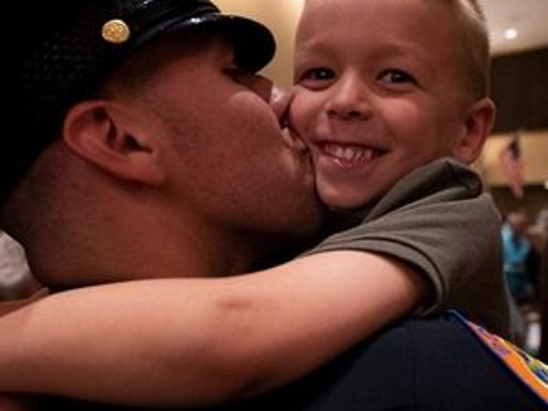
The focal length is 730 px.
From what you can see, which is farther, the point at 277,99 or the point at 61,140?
the point at 277,99

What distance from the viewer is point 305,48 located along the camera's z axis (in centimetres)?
139

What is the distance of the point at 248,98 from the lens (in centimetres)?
93

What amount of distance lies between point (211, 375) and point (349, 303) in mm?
170

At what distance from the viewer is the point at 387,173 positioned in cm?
130

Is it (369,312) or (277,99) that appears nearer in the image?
(369,312)

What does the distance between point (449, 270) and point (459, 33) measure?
0.61m

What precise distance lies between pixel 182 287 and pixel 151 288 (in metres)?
0.03

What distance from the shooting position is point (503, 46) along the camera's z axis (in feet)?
53.0

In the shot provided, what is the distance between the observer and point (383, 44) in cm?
130

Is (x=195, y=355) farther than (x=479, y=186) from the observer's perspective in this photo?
No

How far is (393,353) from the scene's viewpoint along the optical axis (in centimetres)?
81

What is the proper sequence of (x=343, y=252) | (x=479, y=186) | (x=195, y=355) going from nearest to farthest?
(x=195, y=355) → (x=343, y=252) → (x=479, y=186)

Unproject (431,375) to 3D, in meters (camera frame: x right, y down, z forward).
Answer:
(0.17, 0.18, 0.78)

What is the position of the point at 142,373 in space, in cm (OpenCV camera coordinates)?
(-13, 17, 74)

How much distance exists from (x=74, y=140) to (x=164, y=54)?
0.15 m

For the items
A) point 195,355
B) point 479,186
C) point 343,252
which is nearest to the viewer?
point 195,355

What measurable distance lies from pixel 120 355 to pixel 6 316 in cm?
20

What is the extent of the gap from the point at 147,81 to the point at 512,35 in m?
15.6

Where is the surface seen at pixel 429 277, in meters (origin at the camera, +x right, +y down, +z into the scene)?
(0.19, 0.09, 0.89)

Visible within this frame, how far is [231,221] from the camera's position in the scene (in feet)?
3.10

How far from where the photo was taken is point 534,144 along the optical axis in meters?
15.9

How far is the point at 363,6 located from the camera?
1.31 meters
